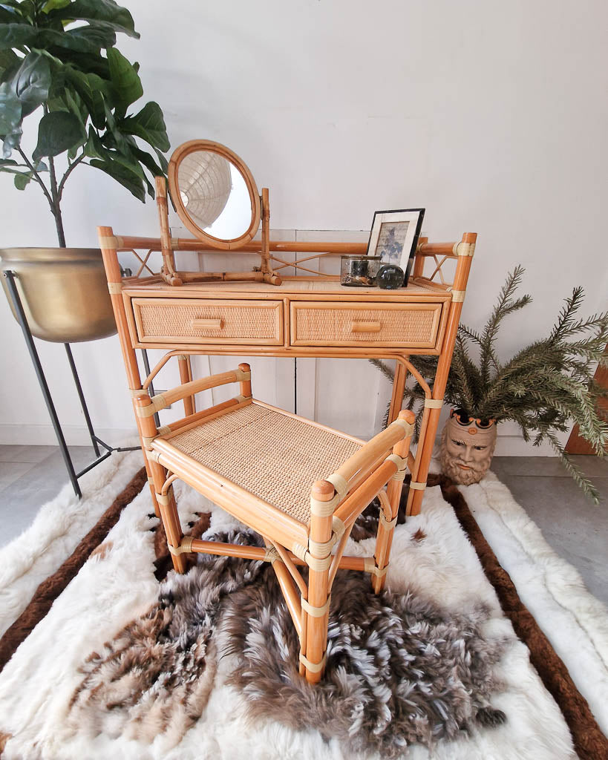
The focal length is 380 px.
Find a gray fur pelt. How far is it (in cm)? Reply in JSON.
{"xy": [355, 692], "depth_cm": 71.2}
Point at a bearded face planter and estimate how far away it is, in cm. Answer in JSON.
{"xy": [467, 447], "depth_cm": 120.3}
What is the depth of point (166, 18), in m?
1.04
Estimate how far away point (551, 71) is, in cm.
107.1
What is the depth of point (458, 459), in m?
1.23
